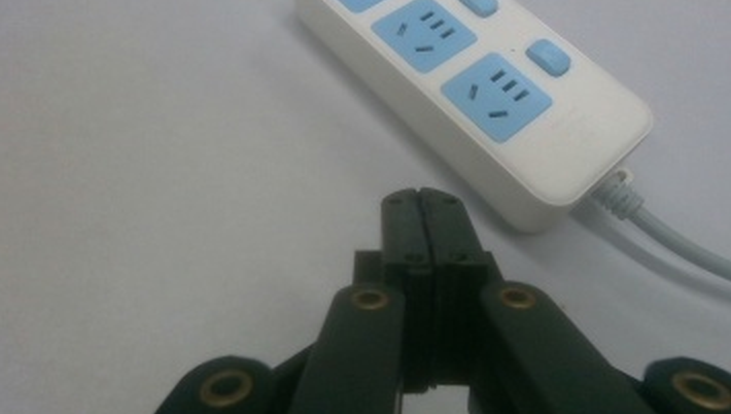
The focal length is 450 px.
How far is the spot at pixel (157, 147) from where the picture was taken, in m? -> Roughly 0.192 metres
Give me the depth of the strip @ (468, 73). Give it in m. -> Roughly 0.178 metres
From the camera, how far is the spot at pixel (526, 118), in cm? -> Roughly 17.0 centimetres
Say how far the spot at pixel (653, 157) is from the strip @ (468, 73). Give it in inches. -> Roughly 4.0 inches
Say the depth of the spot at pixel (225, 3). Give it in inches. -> Roughly 9.0 inches
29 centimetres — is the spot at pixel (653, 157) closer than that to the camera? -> Yes
